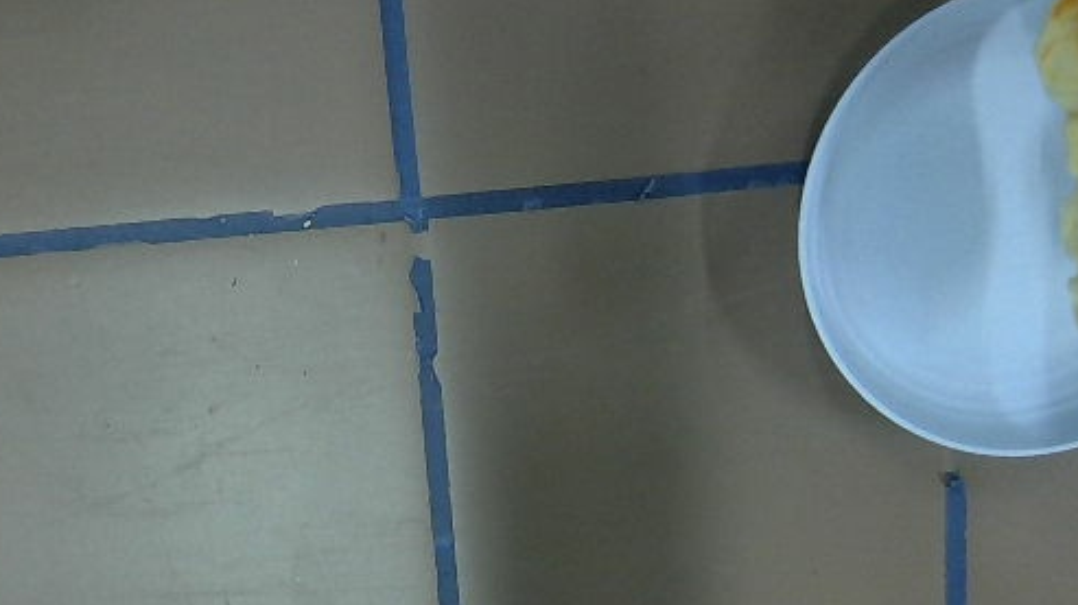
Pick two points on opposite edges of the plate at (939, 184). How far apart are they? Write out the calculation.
Physical size ≈ 18.7 cm
Opposite edges: (919, 20), (980, 453)
Size in the image = √((980 − 919)² + (453 − 20)²) = 437 px
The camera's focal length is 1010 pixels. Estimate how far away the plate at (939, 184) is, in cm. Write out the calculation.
Depth = focal length × physical size / size in the image = 1010 × 18.7 / 437 = 43.2 cm
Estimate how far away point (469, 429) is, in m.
0.471
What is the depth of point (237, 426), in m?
0.473
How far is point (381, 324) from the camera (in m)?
0.463
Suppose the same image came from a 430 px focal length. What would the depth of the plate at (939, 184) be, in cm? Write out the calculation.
Depth = focal length × physical size / size in the image = 430 × 18.7 / 437 = 18.4 cm
